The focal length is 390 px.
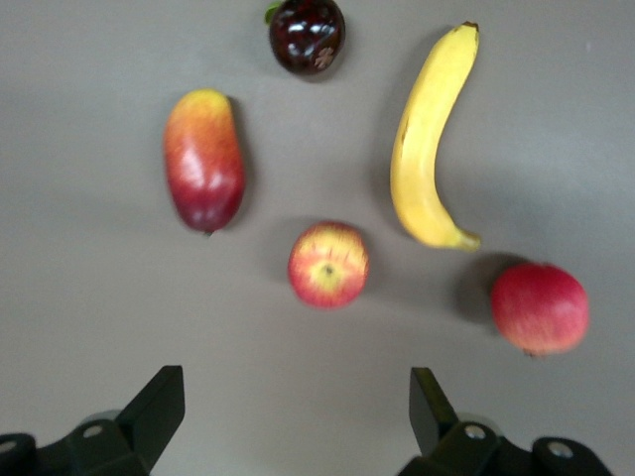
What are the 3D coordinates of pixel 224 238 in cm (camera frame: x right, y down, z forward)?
(-9.6, -0.4, 38.5)

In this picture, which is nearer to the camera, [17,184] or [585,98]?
[585,98]

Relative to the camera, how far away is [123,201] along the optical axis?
0.381 m

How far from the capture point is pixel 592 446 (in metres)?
0.421

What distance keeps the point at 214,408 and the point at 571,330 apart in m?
0.368

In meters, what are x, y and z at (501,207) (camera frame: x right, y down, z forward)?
(0.170, -0.033, 0.361)

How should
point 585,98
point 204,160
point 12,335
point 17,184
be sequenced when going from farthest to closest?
point 12,335, point 17,184, point 585,98, point 204,160

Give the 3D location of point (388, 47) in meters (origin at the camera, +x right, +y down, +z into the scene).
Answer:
(0.059, -0.169, 0.332)

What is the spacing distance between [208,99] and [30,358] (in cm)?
36.6

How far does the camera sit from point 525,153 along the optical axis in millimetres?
347

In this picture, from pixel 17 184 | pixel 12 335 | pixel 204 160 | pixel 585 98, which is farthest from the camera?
pixel 12 335

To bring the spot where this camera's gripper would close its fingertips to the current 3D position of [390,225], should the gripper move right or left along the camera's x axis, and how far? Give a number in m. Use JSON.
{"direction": "right", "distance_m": 0.078}

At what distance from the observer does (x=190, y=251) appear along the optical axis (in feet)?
1.283

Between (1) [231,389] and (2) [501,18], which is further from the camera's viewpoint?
(1) [231,389]

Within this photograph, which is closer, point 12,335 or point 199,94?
point 199,94

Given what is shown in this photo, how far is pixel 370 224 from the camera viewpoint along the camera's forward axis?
0.373 meters

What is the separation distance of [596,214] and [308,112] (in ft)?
0.937

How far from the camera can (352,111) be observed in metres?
0.347

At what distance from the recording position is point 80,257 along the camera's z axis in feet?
1.310

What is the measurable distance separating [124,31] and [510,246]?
40.8 centimetres

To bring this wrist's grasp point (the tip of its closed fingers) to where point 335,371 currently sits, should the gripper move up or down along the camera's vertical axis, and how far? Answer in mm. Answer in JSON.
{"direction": "down", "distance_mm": 78}

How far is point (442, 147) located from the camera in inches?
13.81

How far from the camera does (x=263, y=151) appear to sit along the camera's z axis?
36.1 cm

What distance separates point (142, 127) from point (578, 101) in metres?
0.396

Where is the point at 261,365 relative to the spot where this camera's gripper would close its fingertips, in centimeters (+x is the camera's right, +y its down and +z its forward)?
(-5.4, 7.3, 25.6)

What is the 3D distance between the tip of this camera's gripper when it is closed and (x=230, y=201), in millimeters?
204

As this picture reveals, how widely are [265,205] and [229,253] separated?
0.062 meters
